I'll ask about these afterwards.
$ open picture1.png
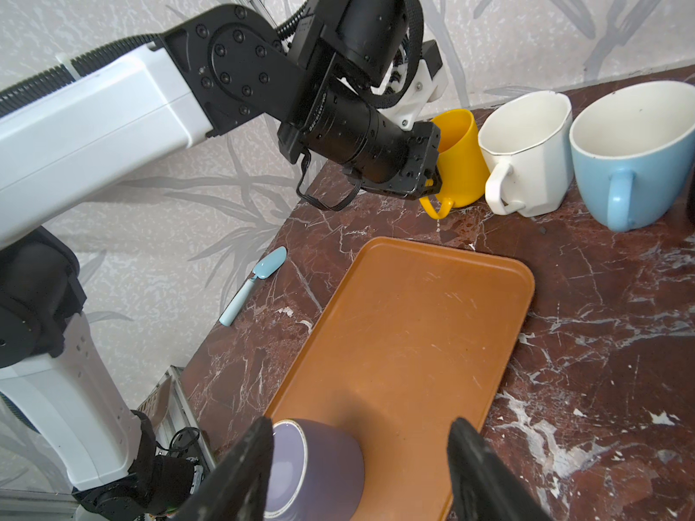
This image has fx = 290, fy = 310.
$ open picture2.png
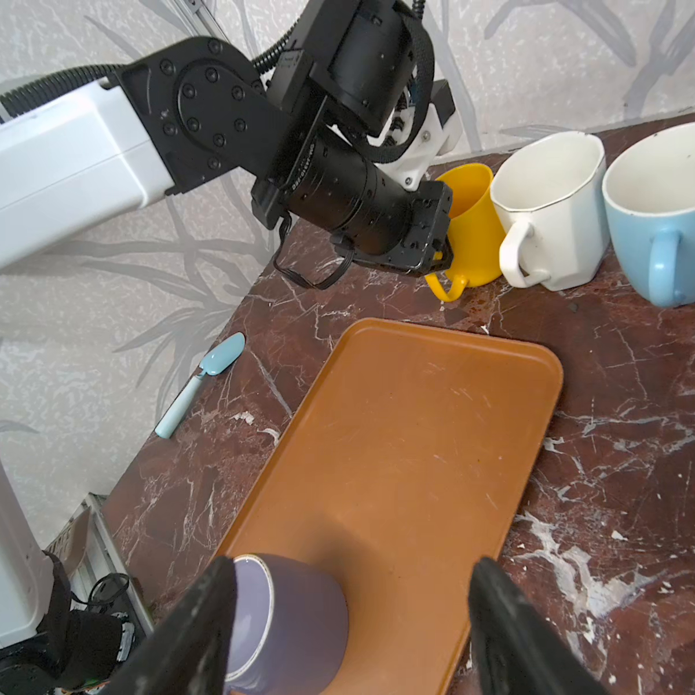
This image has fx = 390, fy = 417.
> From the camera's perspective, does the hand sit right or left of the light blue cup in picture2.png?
Left
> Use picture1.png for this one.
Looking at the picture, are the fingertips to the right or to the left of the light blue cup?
Left
